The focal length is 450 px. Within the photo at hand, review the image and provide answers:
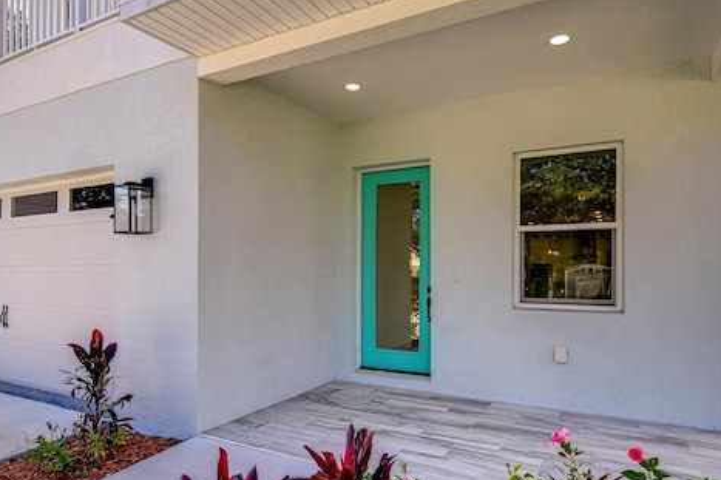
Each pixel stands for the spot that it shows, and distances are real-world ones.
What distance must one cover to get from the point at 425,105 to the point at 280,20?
6.86 feet

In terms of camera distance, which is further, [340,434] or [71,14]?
[71,14]

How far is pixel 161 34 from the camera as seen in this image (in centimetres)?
329

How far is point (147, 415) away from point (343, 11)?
3520mm

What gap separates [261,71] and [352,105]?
140cm

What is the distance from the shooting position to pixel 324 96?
14.9ft

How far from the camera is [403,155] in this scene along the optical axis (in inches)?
197

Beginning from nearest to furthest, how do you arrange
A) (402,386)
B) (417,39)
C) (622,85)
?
1. (417,39)
2. (622,85)
3. (402,386)

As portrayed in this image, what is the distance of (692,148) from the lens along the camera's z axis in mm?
3808

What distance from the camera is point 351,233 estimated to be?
17.6 feet

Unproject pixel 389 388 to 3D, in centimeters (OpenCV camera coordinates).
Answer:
(32, 160, 487)

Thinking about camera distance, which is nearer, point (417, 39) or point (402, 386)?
point (417, 39)

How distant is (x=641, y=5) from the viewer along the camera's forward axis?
2995 mm

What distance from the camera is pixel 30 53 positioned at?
4754mm

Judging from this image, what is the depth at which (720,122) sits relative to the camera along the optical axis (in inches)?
147

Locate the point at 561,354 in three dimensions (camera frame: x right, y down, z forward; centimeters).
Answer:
(183, 104, 415)

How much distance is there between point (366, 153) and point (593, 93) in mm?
2329

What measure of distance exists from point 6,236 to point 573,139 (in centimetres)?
635

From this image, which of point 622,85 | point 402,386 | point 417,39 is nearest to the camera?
point 417,39

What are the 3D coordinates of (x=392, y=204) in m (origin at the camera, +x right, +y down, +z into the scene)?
(0.37, -0.41, 5.25)

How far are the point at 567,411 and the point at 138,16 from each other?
4.63m

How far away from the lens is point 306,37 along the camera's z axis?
125 inches

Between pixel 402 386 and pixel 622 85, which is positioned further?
pixel 402 386
